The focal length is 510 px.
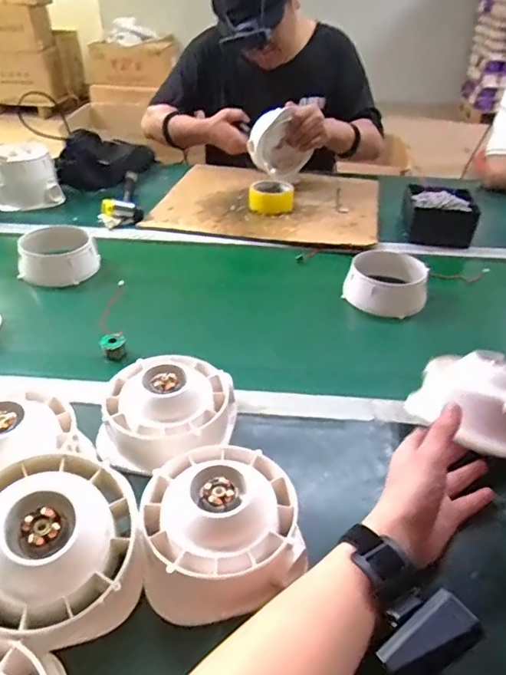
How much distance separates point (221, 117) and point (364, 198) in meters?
0.38

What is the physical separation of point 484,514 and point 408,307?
0.35 m

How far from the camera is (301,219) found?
39.95 inches

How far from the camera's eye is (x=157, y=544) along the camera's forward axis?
40.0 cm

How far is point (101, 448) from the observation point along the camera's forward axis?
0.53 m

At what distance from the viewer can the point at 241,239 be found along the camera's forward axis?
94.7 centimetres

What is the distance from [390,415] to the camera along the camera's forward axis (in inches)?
22.87

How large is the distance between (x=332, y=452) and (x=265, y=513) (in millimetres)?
155

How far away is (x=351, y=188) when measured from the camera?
117.0 centimetres

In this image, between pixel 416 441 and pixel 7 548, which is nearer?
pixel 7 548

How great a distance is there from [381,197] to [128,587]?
94.9cm

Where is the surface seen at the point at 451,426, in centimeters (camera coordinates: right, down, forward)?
(17.2, 7.7, 44.2)

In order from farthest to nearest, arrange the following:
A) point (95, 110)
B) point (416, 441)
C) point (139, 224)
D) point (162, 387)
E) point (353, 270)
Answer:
1. point (95, 110)
2. point (139, 224)
3. point (353, 270)
4. point (162, 387)
5. point (416, 441)

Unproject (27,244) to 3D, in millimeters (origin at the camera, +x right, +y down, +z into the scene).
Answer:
(-360, -149, 816)

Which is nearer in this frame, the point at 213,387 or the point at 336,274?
the point at 213,387

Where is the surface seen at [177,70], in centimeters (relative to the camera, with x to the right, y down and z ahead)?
(-19.2, -67.8, 129.8)

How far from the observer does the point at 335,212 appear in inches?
42.23

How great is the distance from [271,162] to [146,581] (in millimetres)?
910

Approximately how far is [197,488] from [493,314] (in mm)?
608

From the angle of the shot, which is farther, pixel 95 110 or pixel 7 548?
pixel 95 110

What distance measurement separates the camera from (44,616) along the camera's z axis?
1.143ft

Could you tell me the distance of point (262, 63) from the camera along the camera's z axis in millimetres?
1186

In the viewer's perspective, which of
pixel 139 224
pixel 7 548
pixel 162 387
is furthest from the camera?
pixel 139 224
